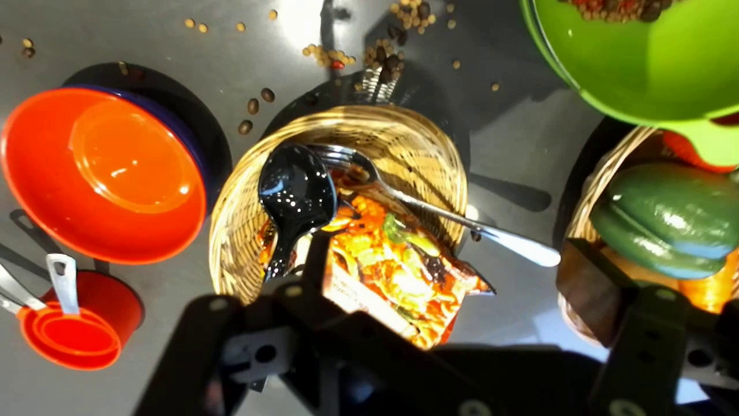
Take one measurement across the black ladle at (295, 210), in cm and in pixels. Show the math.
True size ≈ 4.9 cm
Edges: (266, 213), (337, 208)
Size in pixels = √((337 − 266)² + (213 − 208)²) = 71 px
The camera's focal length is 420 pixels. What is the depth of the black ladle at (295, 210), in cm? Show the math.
Distance = focal length × true size / size in pixels = 420 × 4.9 / 71 = 29.0 cm
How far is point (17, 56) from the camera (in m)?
0.306
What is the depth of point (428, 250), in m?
0.285
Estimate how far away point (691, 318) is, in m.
0.110
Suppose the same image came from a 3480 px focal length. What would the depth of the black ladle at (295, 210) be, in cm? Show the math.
Distance = focal length × true size / size in pixels = 3480 × 4.9 / 71 = 240.2 cm
